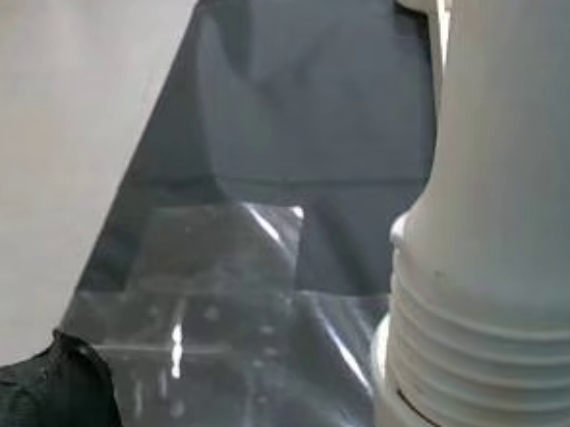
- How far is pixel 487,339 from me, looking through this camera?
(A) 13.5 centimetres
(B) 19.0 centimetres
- (A)
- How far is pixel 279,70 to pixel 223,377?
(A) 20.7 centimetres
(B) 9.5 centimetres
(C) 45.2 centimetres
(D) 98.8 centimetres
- (A)
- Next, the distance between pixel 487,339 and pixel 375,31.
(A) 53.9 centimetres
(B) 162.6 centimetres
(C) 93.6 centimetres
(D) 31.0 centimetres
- (D)
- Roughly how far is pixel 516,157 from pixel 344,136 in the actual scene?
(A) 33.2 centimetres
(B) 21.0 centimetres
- (B)
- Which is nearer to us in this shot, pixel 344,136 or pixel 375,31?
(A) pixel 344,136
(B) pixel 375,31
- (A)
